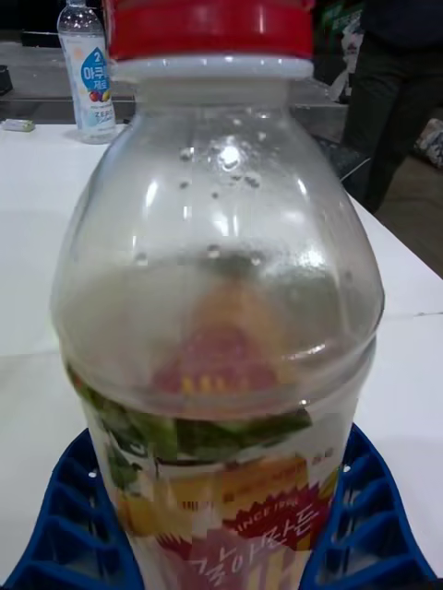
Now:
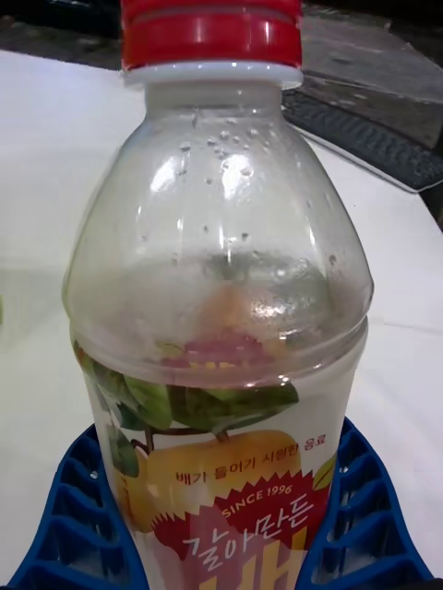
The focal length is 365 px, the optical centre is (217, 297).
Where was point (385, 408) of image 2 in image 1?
[392, 417]
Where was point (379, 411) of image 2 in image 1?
[388, 422]
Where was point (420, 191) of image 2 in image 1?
[340, 182]
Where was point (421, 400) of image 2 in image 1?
[423, 395]
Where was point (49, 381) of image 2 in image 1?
out of view
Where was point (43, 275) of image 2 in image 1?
out of view
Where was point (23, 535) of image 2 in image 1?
out of view
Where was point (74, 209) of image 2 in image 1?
out of view
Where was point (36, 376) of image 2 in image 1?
out of view
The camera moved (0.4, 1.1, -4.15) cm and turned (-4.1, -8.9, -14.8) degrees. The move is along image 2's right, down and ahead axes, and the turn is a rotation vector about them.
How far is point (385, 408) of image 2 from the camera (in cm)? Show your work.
In image 1: (392, 417)
Lens distortion: small
Corrected for the turn = (392, 417) rotated by (4.1, 8.9, 14.8) degrees = (425, 448)
Disparity in x = 425 - 385 = 40 px
Pixels from centre = 425 - 217 = 208 px
Depth = (focal length · move right - pixels from centre · move ahead) / disparity = (365 · 0.4 - 208 · (-4.15)) / 40 = (146 - (-863.2)) / 40 = 1009.2 / 40 = 25.2 cm
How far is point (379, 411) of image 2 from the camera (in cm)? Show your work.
In image 1: (388, 422)
Lens distortion: small
Corrected for the turn = (388, 422) rotated by (4.1, 8.9, 14.8) degrees = (419, 451)
Disparity in x = 419 - 379 = 40 px
Pixels from centre = 419 - 217 = 202 px
Depth = (focal length · move right - pixels from centre · move ahead) / disparity = (365 · 0.4 - 202 · (-4.15)) / 40 = (146 - (-838.3)) / 40 = 984.3 / 40 = 24.6 cm
